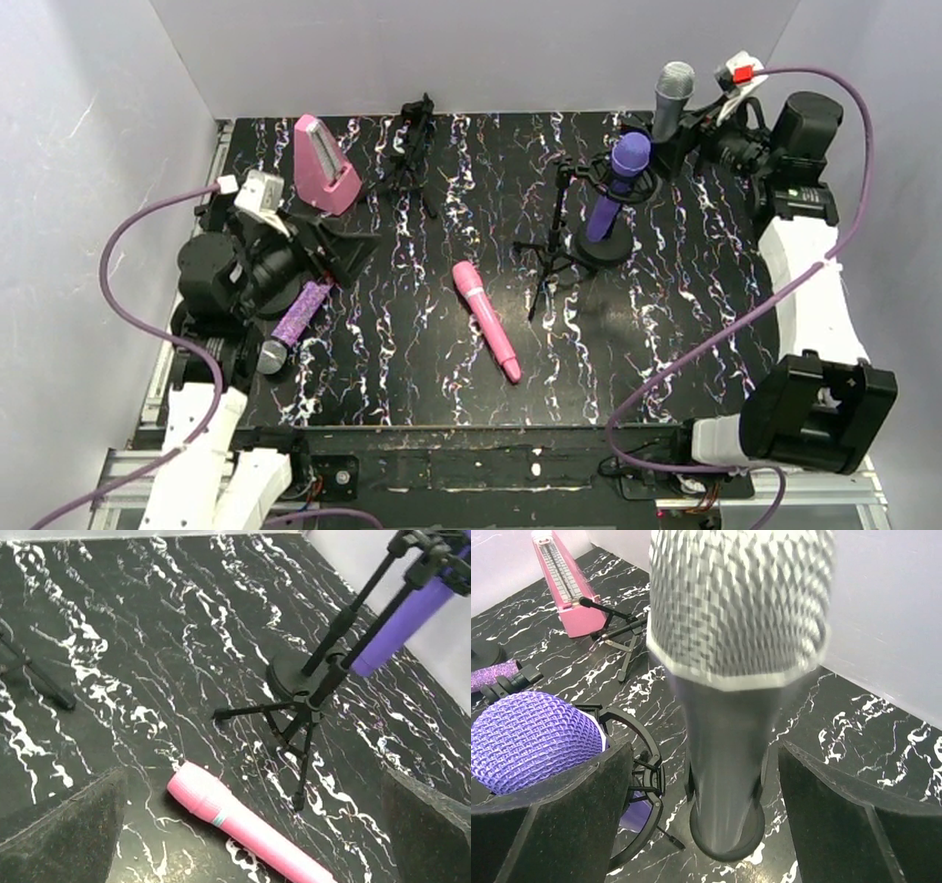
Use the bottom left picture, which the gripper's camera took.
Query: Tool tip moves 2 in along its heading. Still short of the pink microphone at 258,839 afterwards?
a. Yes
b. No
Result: a.
